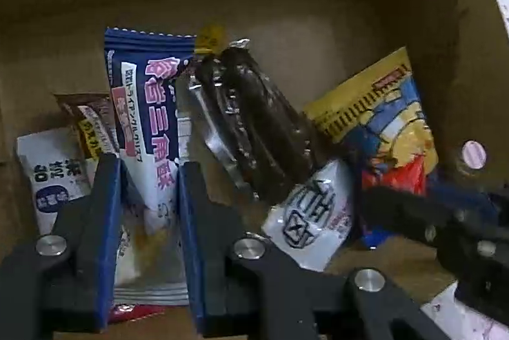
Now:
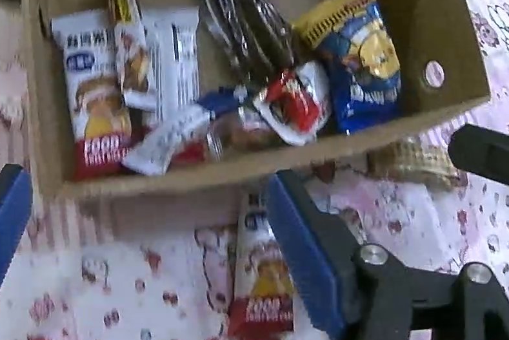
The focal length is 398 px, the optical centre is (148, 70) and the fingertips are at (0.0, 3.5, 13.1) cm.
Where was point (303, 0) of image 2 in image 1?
[323, 75]
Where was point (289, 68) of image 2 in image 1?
[306, 175]
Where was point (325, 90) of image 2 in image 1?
[348, 193]
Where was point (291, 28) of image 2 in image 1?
[307, 121]
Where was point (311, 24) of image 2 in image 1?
[333, 114]
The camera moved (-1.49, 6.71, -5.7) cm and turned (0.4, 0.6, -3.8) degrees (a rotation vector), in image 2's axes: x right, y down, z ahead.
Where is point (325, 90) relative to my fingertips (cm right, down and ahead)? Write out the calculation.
In image 1: (348, 193)
Lens distortion: too large to triangulate
Depth by eye ≈ 26.7 cm
Right of the camera ≈ 12.8 cm
Down from the camera ≈ 1.4 cm
Offset = (right, down, depth) - fingertips = (12.8, 1.4, 26.7) - (0.0, 3.5, 13.1) = (12.8, -2.1, 13.6) cm
Would closing now pinch that exact spot? no
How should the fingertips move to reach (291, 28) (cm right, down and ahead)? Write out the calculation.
In image 1: (307, 121)
Lens distortion: noticeable, but triangulation still works here
Corrected for the turn = (307, 121) rotated by (-0.4, -0.6, 3.8) degrees = (299, 134)
Shift in y = 134 - 28 = 106 px
Pixels from centre = 134 - 70 = 64 px
Depth = (focal length * move down - pixels from centre * move ahead) / shift = (398 * 6.71 - 64 * (-5.7)) / 106 = (2670.58 - (-364.8)) / 106 = 3035.38 / 106 = 28.6 cm
Right of the camera ≈ 10.8 cm
Down from the camera ≈ -3.2 cm
Offset = (right, down, depth) - fingertips = (10.8, -3.2, 28.6) - (0.0, 3.5, 13.1) = (10.8, -6.7, 15.5) cm
Would closing now pinch that exact spot? no
